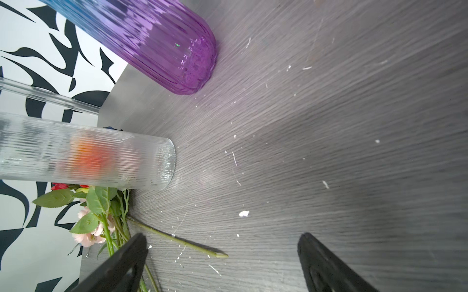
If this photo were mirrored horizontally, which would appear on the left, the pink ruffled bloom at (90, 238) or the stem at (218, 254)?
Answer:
the stem
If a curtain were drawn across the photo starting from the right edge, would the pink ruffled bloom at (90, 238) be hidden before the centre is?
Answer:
no
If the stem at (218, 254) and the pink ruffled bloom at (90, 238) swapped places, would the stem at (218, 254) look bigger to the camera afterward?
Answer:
no
